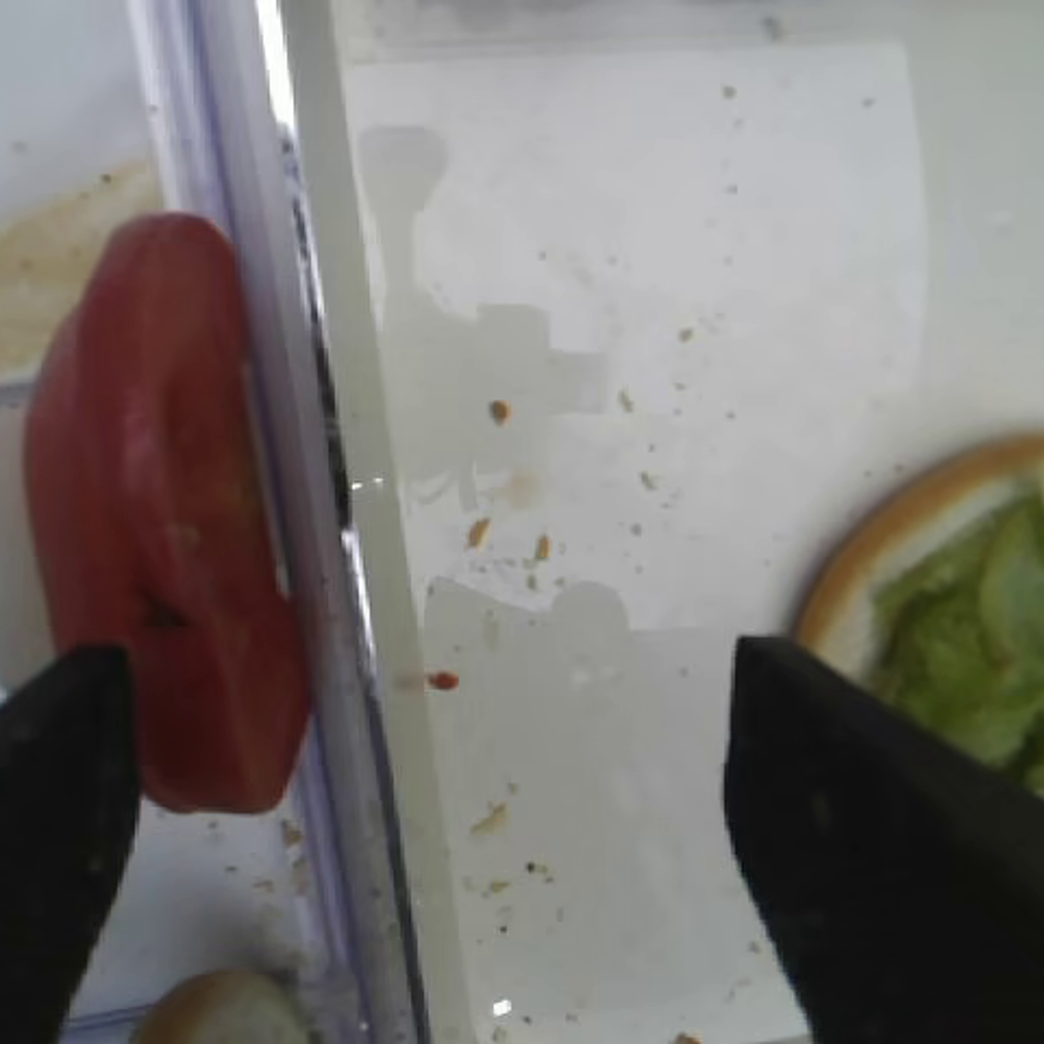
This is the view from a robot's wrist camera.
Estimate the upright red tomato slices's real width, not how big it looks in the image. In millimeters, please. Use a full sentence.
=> Width-wise, the upright red tomato slices comes in at 34 mm.
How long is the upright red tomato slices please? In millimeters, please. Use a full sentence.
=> At full length, the upright red tomato slices measure close to 81 mm.
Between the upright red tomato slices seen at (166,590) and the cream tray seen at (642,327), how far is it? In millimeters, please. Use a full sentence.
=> The segment joining the cream tray and the upright red tomato slices has a length of 102 mm.
